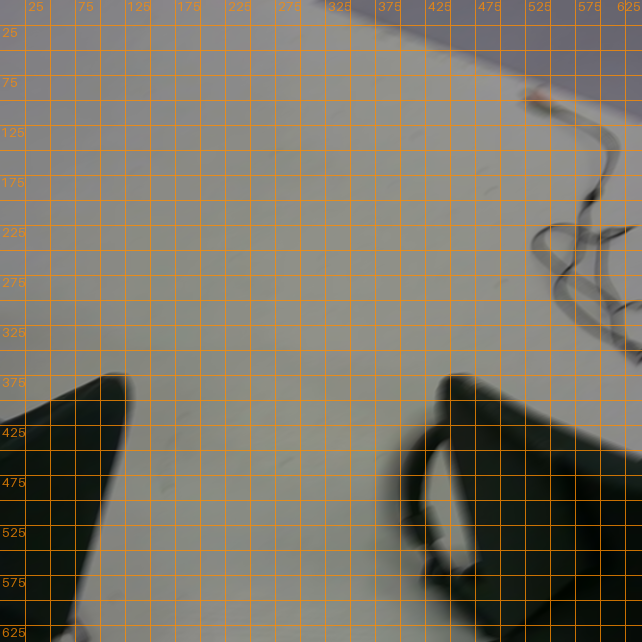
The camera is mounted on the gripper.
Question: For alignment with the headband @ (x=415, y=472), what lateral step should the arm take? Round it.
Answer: right 4 inches

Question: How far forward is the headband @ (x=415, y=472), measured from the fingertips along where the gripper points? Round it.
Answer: 4 inches

